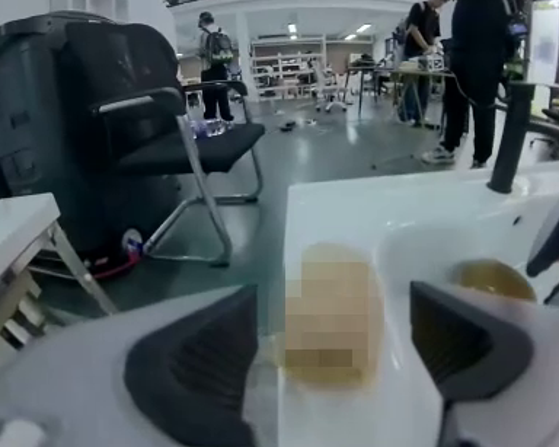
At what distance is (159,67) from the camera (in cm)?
82.4

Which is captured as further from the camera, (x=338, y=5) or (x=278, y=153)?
(x=338, y=5)

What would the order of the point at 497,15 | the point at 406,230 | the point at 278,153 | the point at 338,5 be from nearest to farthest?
1. the point at 406,230
2. the point at 497,15
3. the point at 278,153
4. the point at 338,5

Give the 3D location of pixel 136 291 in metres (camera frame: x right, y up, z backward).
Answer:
(-0.550, -0.273, -0.813)

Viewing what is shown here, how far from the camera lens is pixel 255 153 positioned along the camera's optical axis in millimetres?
1077

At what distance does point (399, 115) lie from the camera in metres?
2.259

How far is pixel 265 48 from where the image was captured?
427.1cm

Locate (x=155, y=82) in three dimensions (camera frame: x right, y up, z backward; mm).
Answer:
(-568, 571, -797)

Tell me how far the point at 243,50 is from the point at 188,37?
5.162ft

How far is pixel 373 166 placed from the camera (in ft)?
4.659

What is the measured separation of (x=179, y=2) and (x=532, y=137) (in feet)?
25.987

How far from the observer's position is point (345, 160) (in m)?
1.558

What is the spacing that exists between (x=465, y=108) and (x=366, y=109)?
2334mm

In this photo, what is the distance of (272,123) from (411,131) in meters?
1.859

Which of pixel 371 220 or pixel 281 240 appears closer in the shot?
pixel 371 220

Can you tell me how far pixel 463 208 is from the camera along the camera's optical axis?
24.0 centimetres

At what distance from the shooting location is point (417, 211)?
0.828 feet

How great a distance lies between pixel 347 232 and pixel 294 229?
6.2 centimetres

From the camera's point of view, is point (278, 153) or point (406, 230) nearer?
point (406, 230)

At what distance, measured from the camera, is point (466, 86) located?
85.5 centimetres

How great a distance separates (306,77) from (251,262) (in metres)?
4.940

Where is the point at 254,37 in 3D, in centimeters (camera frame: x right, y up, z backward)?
(-83.9, 439.5, -420.2)

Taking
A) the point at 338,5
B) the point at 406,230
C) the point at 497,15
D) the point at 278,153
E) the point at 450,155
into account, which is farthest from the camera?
the point at 338,5
